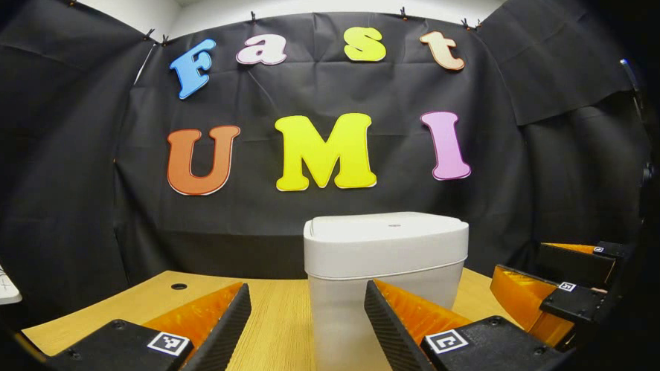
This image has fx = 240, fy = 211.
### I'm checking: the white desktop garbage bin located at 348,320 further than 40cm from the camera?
no

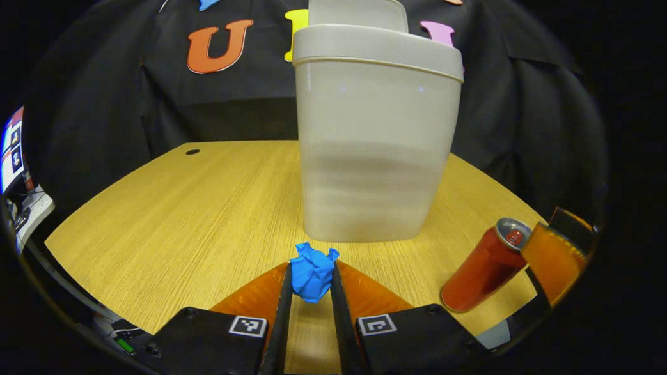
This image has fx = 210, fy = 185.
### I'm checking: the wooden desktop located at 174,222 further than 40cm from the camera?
no

